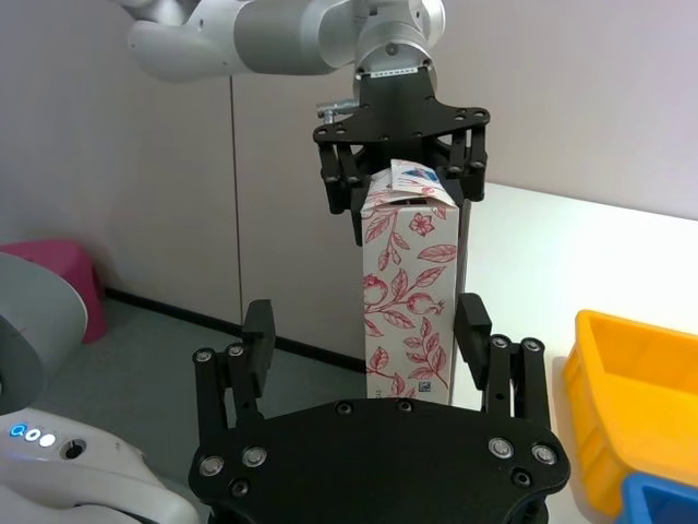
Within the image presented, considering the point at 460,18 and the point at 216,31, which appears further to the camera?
the point at 460,18

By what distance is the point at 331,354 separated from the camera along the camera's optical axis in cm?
123.6

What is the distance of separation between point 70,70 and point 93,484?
895 mm

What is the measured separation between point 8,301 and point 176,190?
2.436ft

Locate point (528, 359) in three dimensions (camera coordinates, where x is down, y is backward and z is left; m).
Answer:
(0.034, -0.145, -0.060)

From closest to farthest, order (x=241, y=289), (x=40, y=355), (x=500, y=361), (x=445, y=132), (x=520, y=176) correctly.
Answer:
(x=500, y=361), (x=445, y=132), (x=40, y=355), (x=520, y=176), (x=241, y=289)

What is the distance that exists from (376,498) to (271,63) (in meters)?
0.436

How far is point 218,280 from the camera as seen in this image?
1.208 meters

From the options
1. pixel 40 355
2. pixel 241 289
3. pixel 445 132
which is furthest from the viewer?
pixel 241 289

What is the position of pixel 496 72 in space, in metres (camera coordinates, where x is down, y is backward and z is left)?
(-0.337, -0.766, -0.262)

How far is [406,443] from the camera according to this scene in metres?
0.111

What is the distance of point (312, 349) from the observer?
1248 mm

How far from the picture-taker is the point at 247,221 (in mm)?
1069

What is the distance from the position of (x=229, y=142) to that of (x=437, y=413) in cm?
94.4

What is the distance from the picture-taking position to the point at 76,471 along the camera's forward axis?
23.82 inches

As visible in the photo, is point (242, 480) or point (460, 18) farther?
point (460, 18)

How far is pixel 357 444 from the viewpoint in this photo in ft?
0.364

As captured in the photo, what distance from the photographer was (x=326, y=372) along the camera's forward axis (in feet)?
4.082

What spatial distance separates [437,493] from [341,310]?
104.2 centimetres

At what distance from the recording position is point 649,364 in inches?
16.03

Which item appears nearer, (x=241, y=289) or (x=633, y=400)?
(x=633, y=400)

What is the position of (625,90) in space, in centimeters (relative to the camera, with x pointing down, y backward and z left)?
(-28.7, -71.6, -46.4)
